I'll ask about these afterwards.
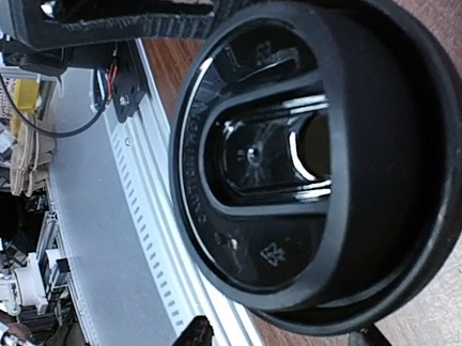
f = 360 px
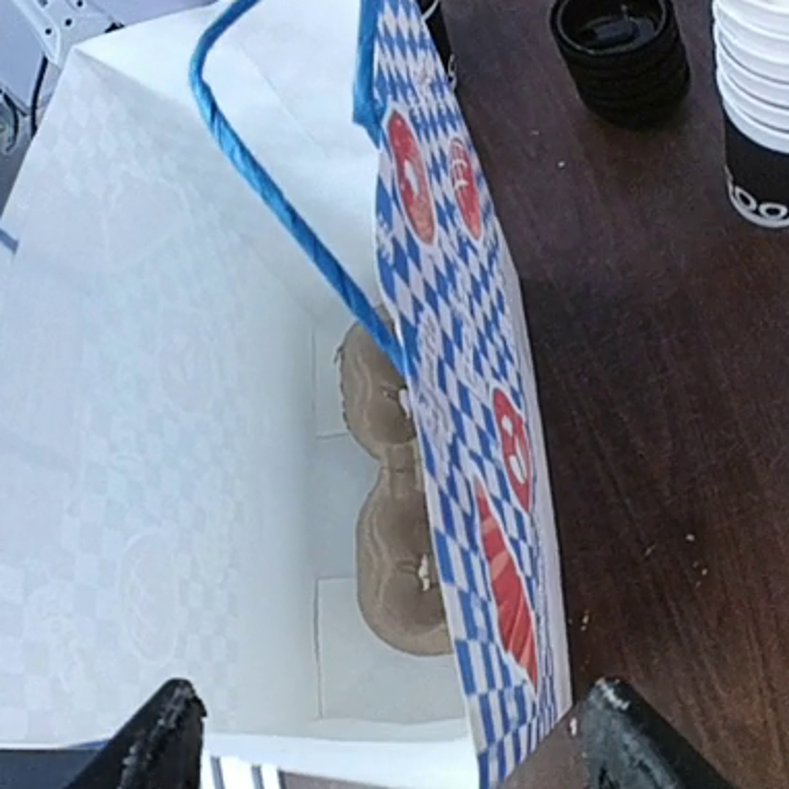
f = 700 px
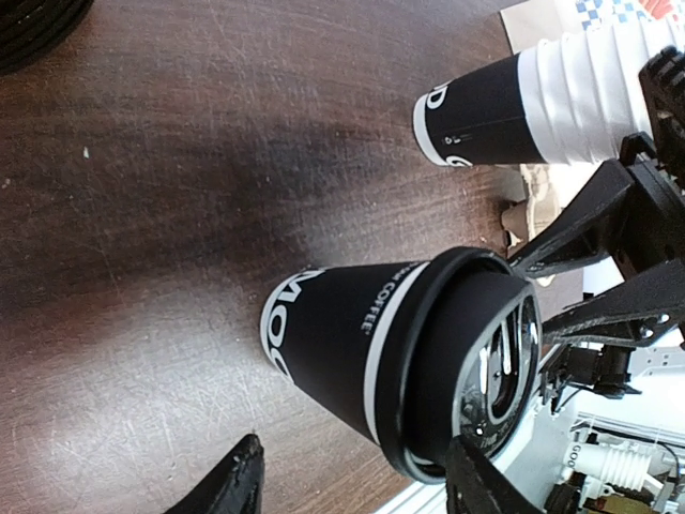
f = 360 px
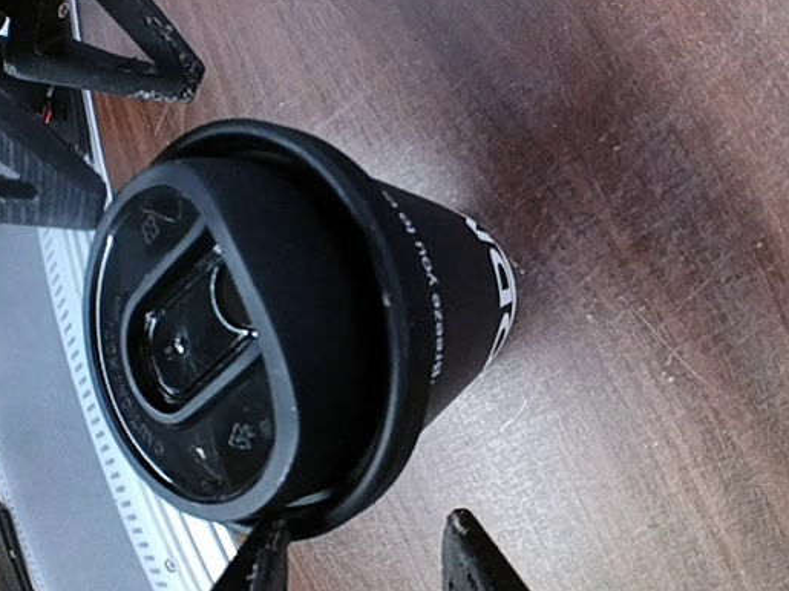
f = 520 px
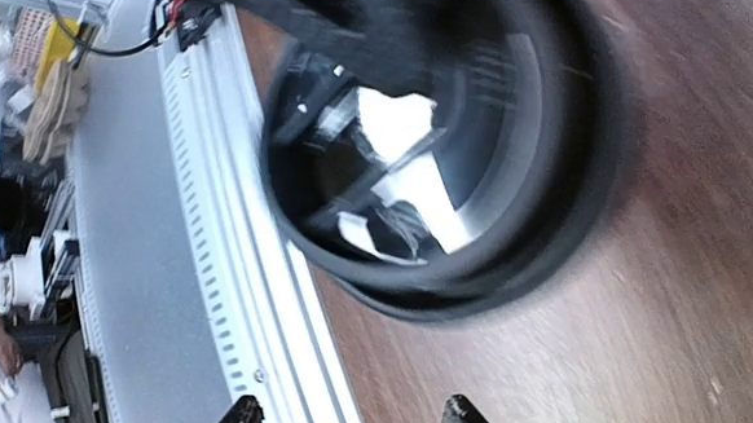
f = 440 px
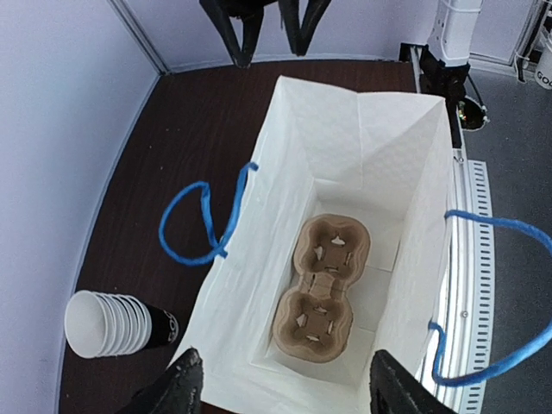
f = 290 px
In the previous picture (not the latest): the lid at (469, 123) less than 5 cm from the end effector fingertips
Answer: no
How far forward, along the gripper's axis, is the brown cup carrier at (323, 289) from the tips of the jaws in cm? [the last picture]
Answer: 25.5 cm
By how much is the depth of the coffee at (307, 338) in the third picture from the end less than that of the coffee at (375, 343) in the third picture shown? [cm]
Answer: 3.3 cm
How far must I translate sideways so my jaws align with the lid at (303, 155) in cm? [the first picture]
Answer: 0.4 cm right
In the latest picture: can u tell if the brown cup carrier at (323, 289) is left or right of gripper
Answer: right
